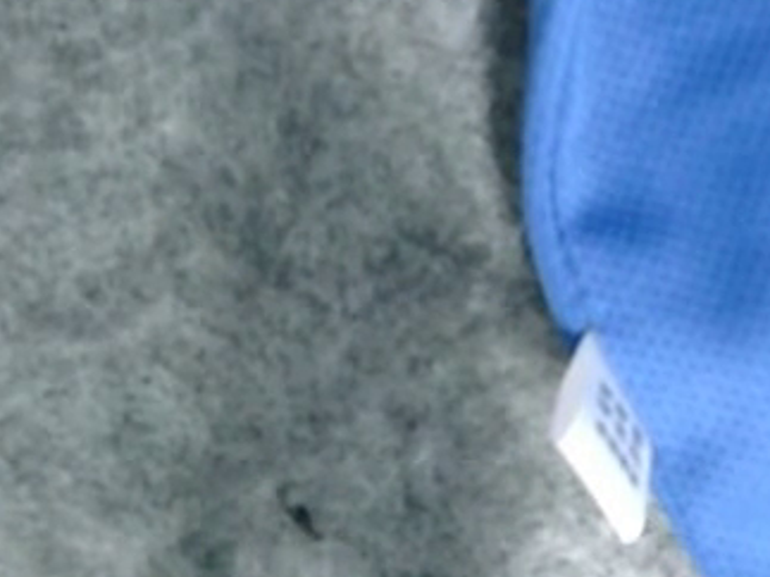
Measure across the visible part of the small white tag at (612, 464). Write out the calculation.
Real size ~ 1.8 cm
Endpoints: (565, 370), (643, 523)
Size in the image = sqrt((643 - 565)**2 + (523 - 370)**2) = 172 px
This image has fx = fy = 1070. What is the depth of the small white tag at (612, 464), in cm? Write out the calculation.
Distance from the camera = focal length * real size / size in the image = 1070 * 1.8 / 172 = 11.2 cm
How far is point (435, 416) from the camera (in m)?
0.121
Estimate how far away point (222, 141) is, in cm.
11.7
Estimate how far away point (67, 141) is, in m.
0.117
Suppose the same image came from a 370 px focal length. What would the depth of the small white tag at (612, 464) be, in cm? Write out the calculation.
Distance from the camera = focal length * real size / size in the image = 370 * 1.8 / 172 = 3.9 cm
